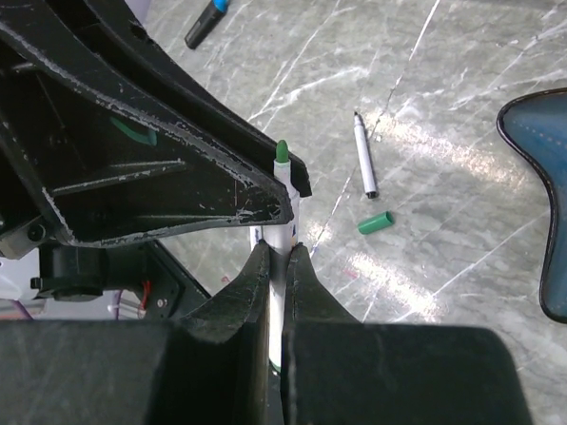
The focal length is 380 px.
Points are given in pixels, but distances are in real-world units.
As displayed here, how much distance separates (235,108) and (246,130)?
369 mm

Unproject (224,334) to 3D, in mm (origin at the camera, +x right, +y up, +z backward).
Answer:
(-10, -21, -64)

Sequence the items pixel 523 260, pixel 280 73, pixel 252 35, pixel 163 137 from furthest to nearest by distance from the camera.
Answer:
pixel 252 35 → pixel 280 73 → pixel 523 260 → pixel 163 137

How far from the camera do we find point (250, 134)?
0.420 ft

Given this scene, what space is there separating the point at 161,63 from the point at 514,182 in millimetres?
265

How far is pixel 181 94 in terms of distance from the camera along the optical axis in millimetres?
125

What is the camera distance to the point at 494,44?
29.4cm

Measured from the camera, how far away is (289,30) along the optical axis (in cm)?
43.4

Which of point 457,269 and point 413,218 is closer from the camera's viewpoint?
point 457,269

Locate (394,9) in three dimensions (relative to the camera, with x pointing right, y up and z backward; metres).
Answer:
(0.107, 0.196, -0.353)

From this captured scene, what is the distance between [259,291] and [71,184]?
7.9 centimetres

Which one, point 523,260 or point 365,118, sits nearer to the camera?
point 523,260

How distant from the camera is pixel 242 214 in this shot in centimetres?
12.9

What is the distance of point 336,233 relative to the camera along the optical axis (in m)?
0.369

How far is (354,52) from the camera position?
0.376 metres

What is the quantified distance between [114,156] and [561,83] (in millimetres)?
304

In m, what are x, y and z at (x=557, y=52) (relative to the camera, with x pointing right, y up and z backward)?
(0.204, 0.119, -0.267)

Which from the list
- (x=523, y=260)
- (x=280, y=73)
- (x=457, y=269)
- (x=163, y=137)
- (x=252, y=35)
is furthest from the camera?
(x=252, y=35)

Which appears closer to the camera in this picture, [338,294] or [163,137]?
[163,137]

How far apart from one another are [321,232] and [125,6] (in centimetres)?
27.9

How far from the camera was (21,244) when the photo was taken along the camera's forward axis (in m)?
0.132

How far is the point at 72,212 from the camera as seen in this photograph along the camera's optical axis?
0.133 metres

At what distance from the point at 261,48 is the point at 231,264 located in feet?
0.884
